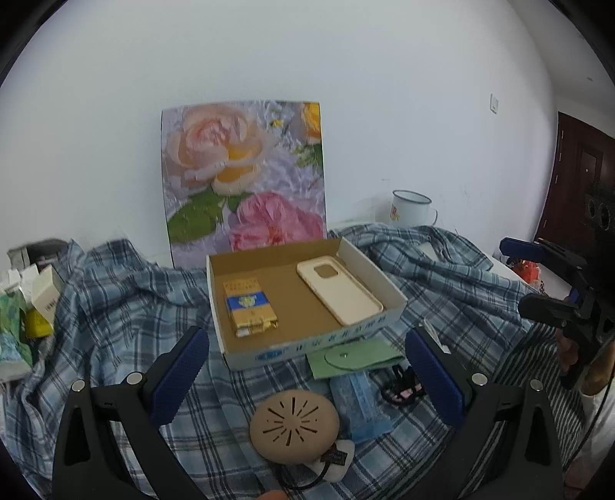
1. Which one is closer up, the cream phone case near (349, 301) or the gold-blue packet near (250, 311)? Tell me briefly.
The closer one is the gold-blue packet.
2. How much jaw opening does the gold-blue packet near (250, 311) require? No need to be exact. Tell me briefly.
Just about 5 cm.
3. Distance of the blue-and-white plaid cloth near (125, 309) from the lens? No need to be exact. Tell me briefly.
The blue-and-white plaid cloth near (125, 309) sits about 28 cm away.
4. Depth to the floral board near (244, 177), please. No need to be exact. Tell me briefly.
The camera is 38 cm from the floral board near (244, 177).
5. Camera-to-cardboard box near (306, 329) range? No need to be exact. Tell me briefly.
I'd say 29 cm.
